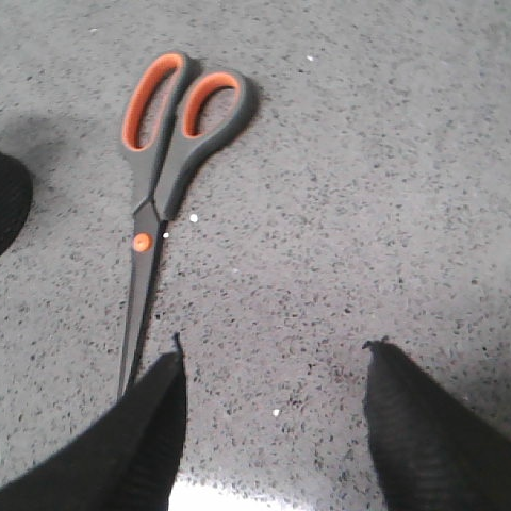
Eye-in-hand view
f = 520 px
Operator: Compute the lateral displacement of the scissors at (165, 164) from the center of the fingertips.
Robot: 6.0 centimeters left
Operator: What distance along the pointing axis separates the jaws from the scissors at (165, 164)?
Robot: 18.3 centimeters
